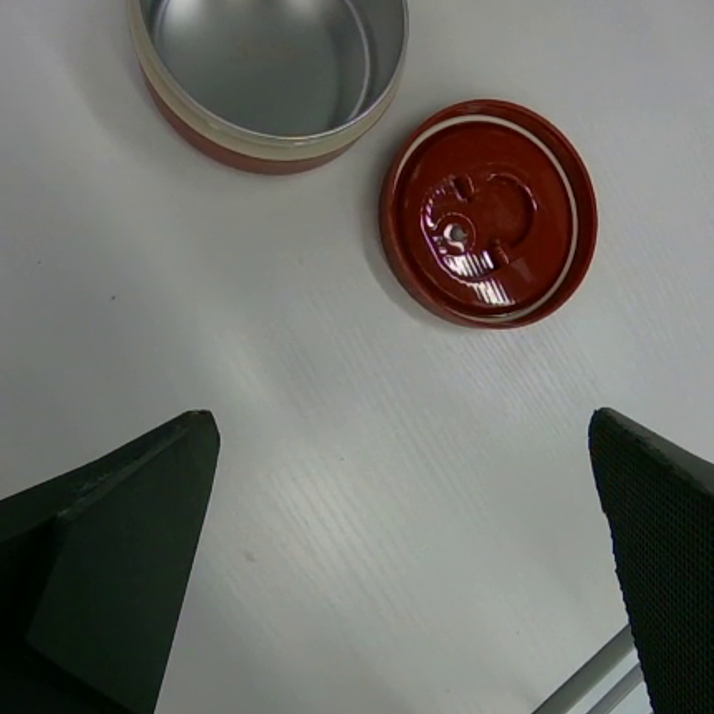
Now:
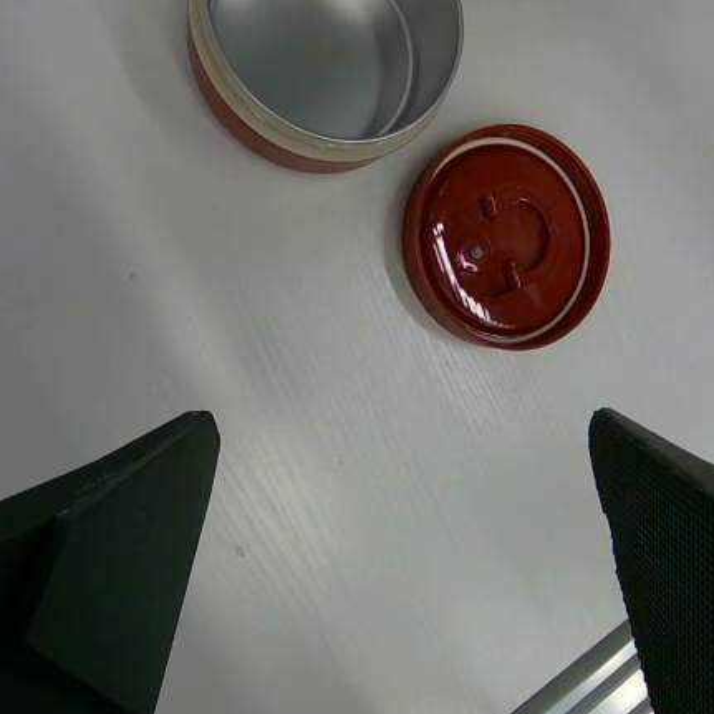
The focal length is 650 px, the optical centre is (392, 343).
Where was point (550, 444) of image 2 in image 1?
[559, 420]
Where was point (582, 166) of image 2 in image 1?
[557, 133]
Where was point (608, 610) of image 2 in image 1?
hidden
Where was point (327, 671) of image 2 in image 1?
[352, 669]
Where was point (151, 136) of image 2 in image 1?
[116, 159]
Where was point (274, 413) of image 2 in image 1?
[269, 417]
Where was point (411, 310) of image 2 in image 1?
[397, 299]
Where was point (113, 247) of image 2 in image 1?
[91, 272]
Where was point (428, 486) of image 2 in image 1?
[435, 474]
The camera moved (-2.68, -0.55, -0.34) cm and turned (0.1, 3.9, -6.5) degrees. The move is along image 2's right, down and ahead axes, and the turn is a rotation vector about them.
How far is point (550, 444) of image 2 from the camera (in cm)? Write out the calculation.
Match in image 1: (559, 420)
Lens distortion: small
Without the rotation = (559, 420) rotated by (-0.1, -3.9, 6.5) degrees = (503, 436)
Disparity in x = 503 - 550 = -47 px
Pixels from centre = 503 - 392 = 111 px
Depth = (focal length * move right - pixels from centre * move ahead) / disparity = (650 * (-2.68) - 111 * (-0.34)) / (-47) = (-1742 - (-37.74)) / (-47) = -1704.26 / (-47) = 36.3 cm
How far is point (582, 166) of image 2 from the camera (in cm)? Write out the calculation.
Match in image 1: (557, 133)
Lens distortion: small
Without the rotation = (557, 133) rotated by (-0.1, -3.9, 6.5) degrees = (533, 155)
Disparity in x = 533 - 582 = -49 px
Pixels from centre = 533 - 392 = 141 px
Depth = (focal length * move right - pixels from centre * move ahead) / disparity = (650 * (-2.68) - 141 * (-0.34)) / (-49) = (-1742 - (-47.94)) / (-49) = -1694.06 / (-49) = 34.6 cm
